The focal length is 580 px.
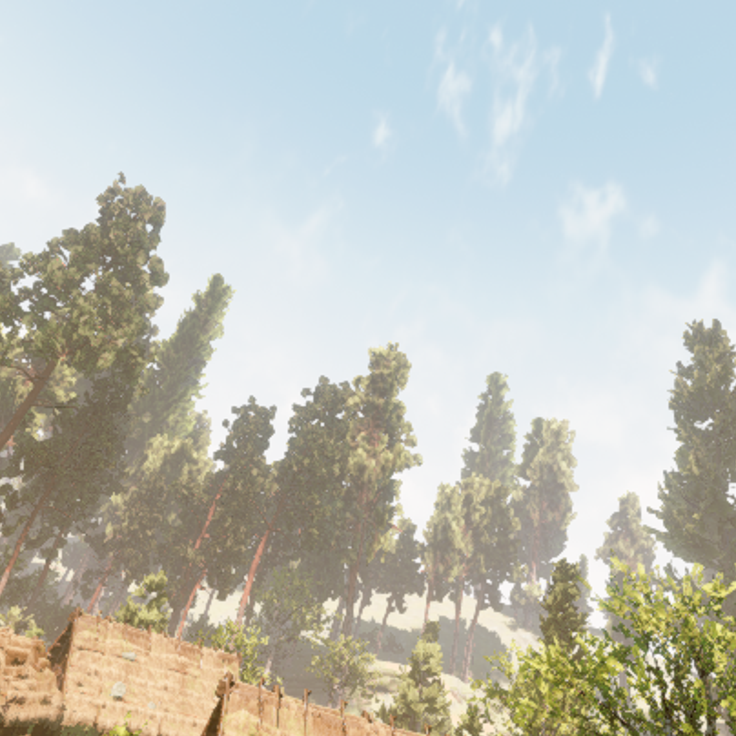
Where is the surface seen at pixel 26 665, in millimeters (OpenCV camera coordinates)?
(-18014, 15260, 33060)

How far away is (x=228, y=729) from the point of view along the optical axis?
23805mm

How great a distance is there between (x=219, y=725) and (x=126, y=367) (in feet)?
180

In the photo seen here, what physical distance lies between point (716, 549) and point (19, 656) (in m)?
84.4

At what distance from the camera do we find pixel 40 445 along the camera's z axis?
6534 centimetres

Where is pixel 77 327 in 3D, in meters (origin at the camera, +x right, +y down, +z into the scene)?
(-33.07, -5.18, 65.95)

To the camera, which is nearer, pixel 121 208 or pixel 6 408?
pixel 121 208

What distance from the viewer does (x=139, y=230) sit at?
7271cm

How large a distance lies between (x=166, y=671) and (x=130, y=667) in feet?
8.54

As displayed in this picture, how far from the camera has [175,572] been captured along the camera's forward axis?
274 feet

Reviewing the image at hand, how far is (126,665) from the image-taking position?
3940cm

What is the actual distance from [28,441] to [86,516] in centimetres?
1300

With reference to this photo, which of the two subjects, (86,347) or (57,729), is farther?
(86,347)

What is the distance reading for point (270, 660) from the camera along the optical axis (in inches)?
3188

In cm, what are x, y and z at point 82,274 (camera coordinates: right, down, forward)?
(-3573, -1224, 7168)

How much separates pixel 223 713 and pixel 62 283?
5901cm

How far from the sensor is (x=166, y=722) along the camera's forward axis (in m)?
38.8

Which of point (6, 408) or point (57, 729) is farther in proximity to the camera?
point (6, 408)

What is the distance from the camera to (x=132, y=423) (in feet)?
267

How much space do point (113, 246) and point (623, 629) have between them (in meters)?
68.4

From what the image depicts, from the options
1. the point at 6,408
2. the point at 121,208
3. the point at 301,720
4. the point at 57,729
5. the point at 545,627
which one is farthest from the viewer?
the point at 6,408

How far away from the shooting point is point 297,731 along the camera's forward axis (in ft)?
82.5

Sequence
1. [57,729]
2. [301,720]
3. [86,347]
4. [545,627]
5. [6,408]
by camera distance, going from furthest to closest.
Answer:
[6,408]
[86,347]
[545,627]
[57,729]
[301,720]
